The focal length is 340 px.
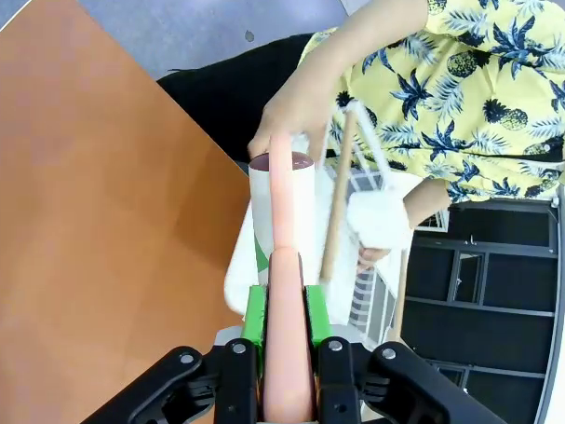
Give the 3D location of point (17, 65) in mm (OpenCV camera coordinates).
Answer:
(-317, -176, 285)

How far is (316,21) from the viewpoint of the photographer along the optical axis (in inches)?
94.88

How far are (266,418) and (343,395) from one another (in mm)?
24

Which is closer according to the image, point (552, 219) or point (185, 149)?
point (185, 149)

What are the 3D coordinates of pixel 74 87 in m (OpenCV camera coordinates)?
(-0.268, -0.162, 0.358)

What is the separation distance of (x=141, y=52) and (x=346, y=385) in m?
1.472

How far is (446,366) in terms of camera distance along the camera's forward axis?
386.4 cm

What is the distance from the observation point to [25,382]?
0.302m

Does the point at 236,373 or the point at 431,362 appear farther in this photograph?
the point at 431,362

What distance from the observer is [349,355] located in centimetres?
9.4

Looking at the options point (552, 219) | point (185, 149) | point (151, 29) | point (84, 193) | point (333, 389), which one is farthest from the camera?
point (552, 219)

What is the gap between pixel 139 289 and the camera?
18.26 inches

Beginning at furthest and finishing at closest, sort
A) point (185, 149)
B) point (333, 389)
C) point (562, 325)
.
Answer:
point (562, 325), point (185, 149), point (333, 389)

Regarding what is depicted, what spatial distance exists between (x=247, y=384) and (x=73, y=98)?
42.4 cm

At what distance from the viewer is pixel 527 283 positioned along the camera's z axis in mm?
3800

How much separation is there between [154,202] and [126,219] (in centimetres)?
5.6

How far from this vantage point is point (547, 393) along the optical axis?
277.3 centimetres

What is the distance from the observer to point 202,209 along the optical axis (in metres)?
0.565

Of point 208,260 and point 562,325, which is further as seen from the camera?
point 562,325

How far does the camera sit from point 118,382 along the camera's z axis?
42.5 centimetres

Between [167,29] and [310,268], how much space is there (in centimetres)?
151.0

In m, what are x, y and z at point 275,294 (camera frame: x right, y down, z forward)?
(-0.003, 0.032, 0.129)

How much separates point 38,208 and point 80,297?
0.131 m
